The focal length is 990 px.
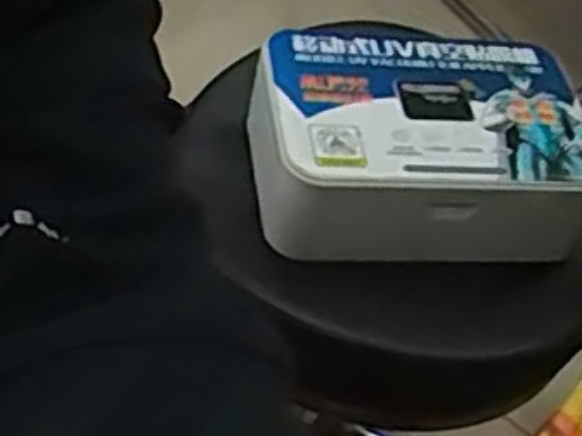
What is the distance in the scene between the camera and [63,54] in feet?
0.867

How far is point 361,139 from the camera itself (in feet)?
2.057

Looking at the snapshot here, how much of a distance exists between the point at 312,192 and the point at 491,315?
0.141 meters

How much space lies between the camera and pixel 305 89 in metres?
0.664

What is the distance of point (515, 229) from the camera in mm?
652

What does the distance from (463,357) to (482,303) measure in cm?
6.0

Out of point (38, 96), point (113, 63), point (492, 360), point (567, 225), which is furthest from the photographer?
point (567, 225)

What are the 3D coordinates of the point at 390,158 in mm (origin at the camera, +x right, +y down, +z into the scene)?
(63, -38, 623)

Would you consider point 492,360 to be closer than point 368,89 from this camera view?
Yes

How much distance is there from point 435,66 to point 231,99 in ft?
0.550

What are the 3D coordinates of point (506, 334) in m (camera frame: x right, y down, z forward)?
(0.137, 0.074, 0.629)

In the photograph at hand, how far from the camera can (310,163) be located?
2.024 ft

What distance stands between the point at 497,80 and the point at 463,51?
1.45 inches

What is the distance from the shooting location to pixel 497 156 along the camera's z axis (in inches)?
25.19

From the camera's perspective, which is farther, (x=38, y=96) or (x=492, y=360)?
(x=492, y=360)

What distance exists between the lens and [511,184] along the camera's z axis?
0.630m

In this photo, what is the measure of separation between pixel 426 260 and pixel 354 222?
6.8 cm

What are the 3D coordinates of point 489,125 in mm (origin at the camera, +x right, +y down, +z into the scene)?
(132, -62, 661)

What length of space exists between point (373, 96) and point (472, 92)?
0.234ft

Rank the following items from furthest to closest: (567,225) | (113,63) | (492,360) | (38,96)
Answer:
(567,225), (492,360), (113,63), (38,96)

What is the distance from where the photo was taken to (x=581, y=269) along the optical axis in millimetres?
683

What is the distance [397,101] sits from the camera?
2.180 ft
